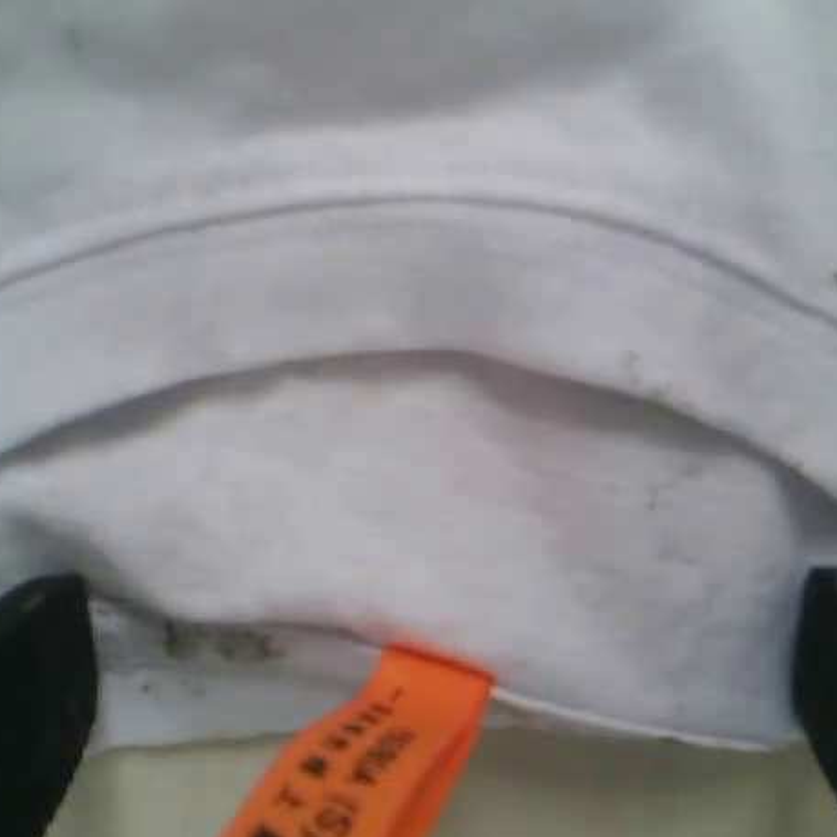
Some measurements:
(1) Compute the depth of the T-shirt at column 495, row 332 in camera coordinates. [cm] Number only.
Solution: 11
(2) lateral/vertical alignment correction for the T-shirt at column 495, row 332
[cm] Number only. Count right and up as positive.
Solution: [+1, +4]
(3) Are the gripper fingertips closer than 4 centimeters to the orange tag at column 413, row 715? Yes or no?
Solution: Yes
